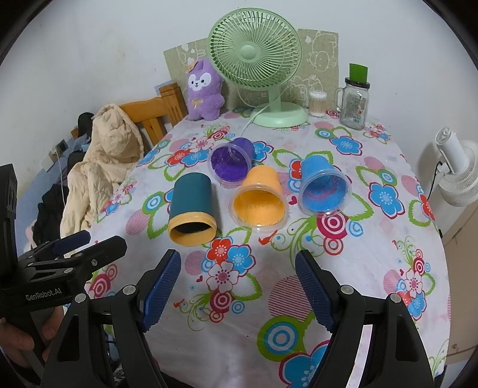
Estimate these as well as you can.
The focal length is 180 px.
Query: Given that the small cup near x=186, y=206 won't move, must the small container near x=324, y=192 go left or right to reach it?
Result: left
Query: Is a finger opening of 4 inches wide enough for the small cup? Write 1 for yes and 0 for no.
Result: 1
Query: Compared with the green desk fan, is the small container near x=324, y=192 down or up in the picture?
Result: down
